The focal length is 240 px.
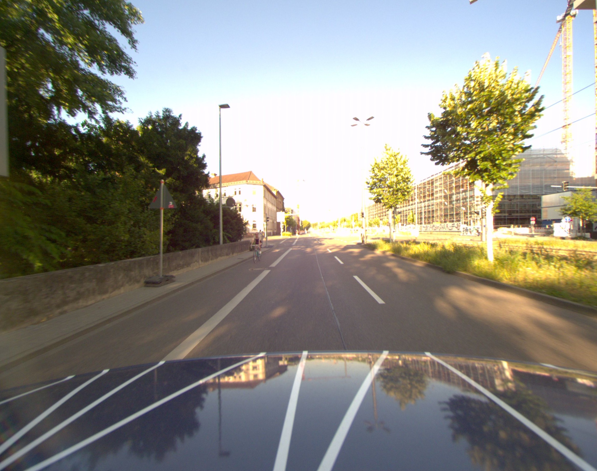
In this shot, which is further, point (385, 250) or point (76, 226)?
point (385, 250)

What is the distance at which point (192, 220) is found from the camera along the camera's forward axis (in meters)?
12.4

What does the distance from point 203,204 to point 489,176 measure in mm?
12461

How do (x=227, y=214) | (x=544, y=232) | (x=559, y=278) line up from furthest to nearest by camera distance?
(x=544, y=232) → (x=227, y=214) → (x=559, y=278)

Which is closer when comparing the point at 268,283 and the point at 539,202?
the point at 268,283

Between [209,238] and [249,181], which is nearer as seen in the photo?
[209,238]

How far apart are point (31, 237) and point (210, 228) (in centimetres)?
813

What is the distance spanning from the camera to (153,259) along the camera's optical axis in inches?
303

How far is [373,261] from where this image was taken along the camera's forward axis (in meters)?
11.8

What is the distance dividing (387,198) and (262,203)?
132 feet

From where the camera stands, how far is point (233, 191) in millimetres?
54465

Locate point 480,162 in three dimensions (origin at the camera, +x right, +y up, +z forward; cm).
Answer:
(575, 231, 732)

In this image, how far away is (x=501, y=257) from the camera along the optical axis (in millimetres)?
7846

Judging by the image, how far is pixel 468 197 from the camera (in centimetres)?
6704

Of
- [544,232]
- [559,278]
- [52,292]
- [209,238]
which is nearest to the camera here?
[52,292]

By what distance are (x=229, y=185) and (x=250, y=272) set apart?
4860cm

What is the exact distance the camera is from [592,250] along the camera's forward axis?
13088 millimetres

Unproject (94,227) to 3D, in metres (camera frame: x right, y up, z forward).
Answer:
(-6.28, 0.24, 7.55)

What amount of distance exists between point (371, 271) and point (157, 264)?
7.29 m

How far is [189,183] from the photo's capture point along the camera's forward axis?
12139 millimetres

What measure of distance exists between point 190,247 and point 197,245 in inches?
19.5

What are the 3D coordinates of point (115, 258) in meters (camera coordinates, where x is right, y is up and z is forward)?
(-5.34, -0.67, 7.15)

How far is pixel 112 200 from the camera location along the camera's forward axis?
7419mm
